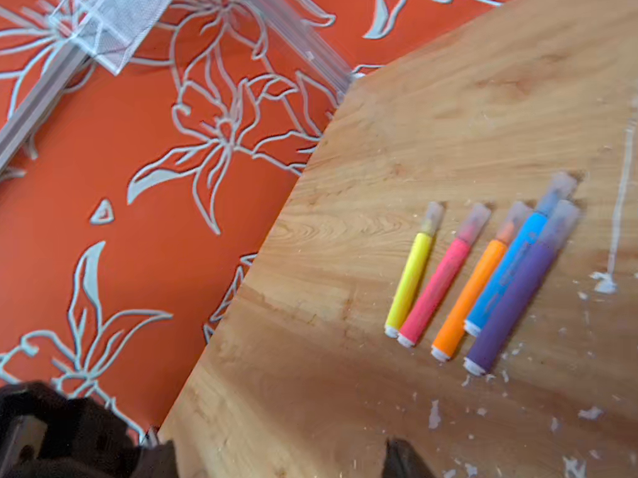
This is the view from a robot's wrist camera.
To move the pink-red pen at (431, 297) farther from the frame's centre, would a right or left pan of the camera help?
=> left
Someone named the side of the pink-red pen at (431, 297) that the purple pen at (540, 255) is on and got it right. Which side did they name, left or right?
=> right
